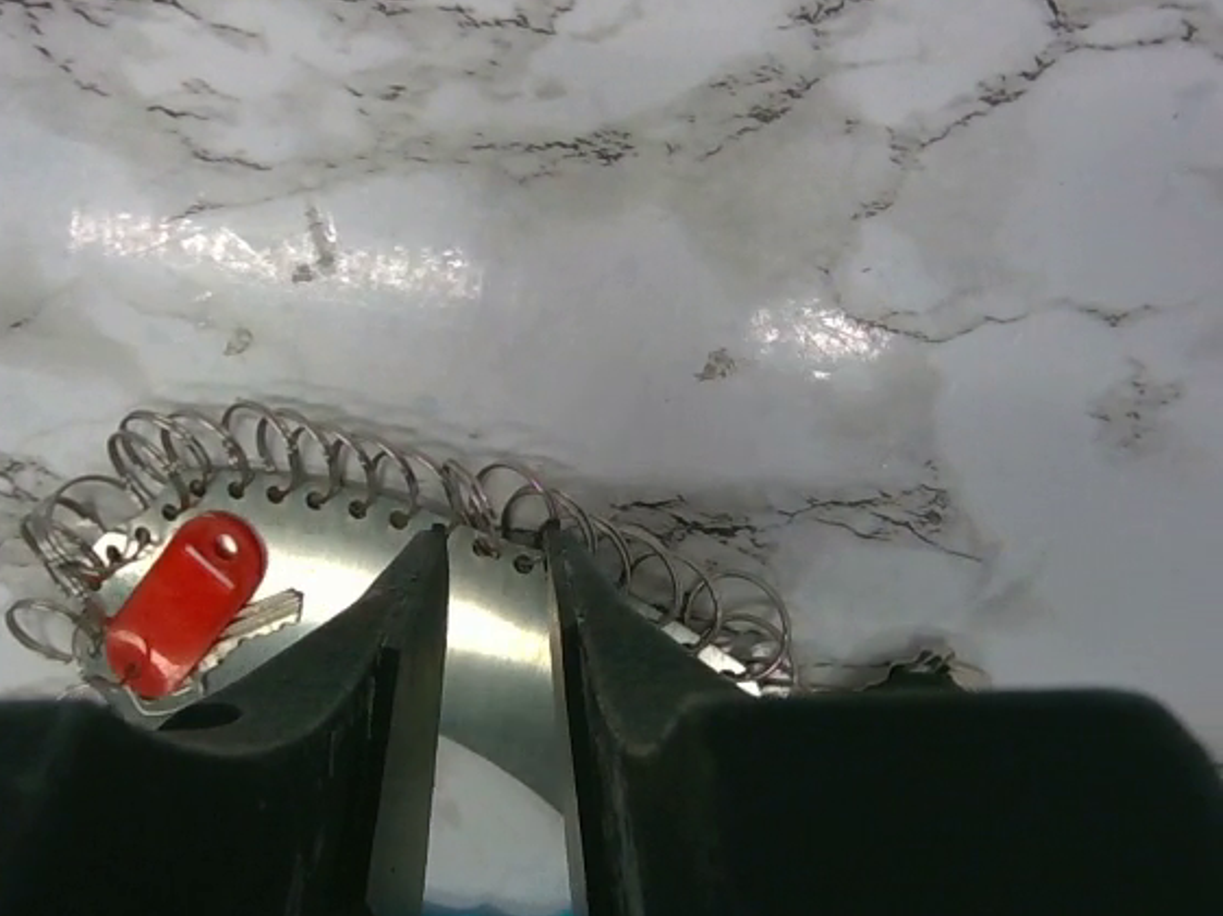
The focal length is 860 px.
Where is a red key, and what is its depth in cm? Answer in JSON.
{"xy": [208, 572], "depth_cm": 19.2}
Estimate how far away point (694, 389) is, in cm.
17.4
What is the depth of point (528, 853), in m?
0.20
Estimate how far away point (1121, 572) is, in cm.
16.7
